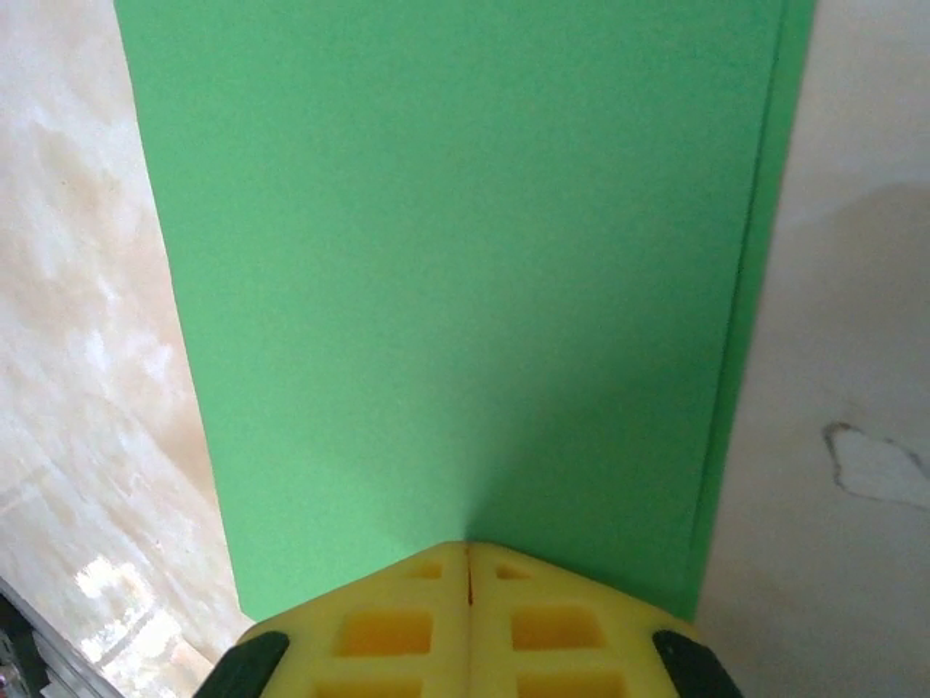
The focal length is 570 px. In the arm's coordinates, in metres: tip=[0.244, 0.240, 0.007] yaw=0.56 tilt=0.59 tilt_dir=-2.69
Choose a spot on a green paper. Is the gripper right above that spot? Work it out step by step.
Green paper: at (454, 221)
Where the gripper would land: (470, 569)
Error right in the image ≈ -0.001 m
Error up in the image ≈ 0.056 m
Image right, in the arm's axes = (cos(yaw), sin(yaw)) = (cos(0.56), sin(0.56)) = (0.847, 0.531)
Image up, in the arm's axes = (-sin(yaw), cos(yaw)) = (-0.531, 0.847)
Move = error right × image right + error up × image up = -0.001 × (0.847, 0.531) + 0.056 × (-0.531, 0.847) = (-0.031, 0.047) m
New position = tip + move = (0.244, 0.240) + (-0.031, 0.047) = (0.213, 0.287) m
Distance to move = √((-0.031)² + 0.047²) = 0.056 m
Lined up (within 0.02 m)? 0.056 ≥ 0.02, so no
